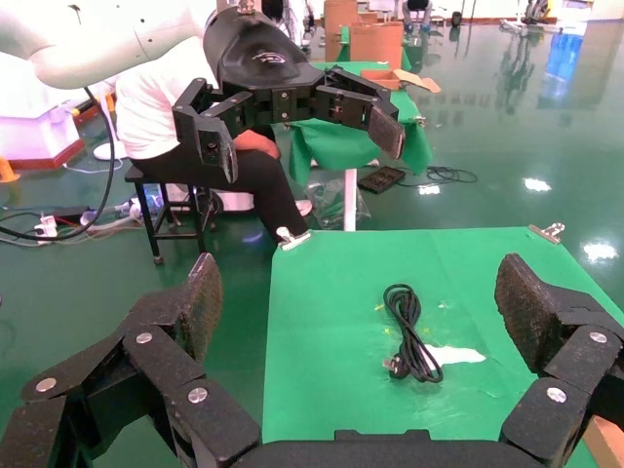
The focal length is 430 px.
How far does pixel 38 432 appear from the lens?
0.248 feet

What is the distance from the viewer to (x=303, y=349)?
0.782m

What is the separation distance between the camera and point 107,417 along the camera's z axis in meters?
0.094

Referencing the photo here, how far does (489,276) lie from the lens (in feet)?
3.019

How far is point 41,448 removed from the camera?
7.3 cm

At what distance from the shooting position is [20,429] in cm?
7.6

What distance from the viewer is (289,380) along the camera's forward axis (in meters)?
0.725

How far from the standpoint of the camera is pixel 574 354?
89 mm

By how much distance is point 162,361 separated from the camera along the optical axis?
9.1cm
